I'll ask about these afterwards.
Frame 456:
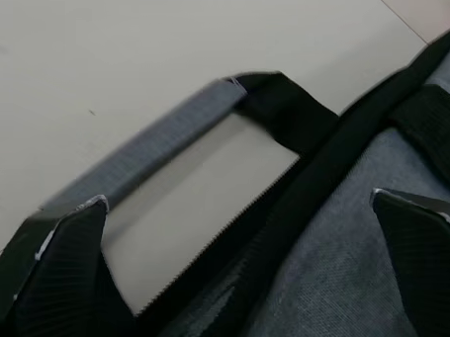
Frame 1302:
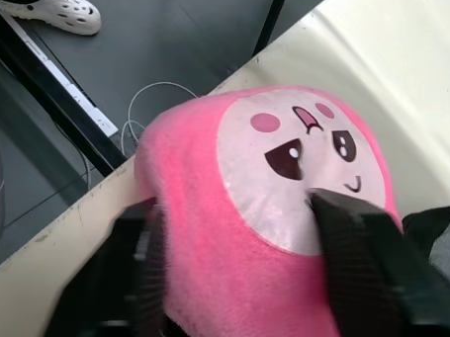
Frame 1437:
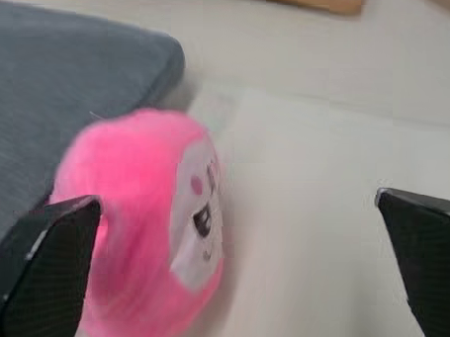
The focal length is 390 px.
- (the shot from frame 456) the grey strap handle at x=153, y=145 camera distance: 15 centimetres
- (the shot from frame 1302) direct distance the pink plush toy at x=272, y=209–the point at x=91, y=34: 110 centimetres
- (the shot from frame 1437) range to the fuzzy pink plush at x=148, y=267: 11 centimetres
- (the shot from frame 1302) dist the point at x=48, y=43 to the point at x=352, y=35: 93 centimetres
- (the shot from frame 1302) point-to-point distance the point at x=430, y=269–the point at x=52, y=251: 10 centimetres
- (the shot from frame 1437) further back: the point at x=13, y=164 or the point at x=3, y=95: the point at x=3, y=95
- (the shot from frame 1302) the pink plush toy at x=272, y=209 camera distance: 9 centimetres
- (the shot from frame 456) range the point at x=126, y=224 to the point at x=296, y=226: 6 centimetres
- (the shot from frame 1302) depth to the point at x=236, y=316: 8 centimetres
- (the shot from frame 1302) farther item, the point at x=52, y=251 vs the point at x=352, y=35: the point at x=352, y=35
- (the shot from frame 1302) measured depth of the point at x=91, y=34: 105 centimetres
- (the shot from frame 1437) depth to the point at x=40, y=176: 16 centimetres
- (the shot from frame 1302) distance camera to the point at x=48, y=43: 98 centimetres
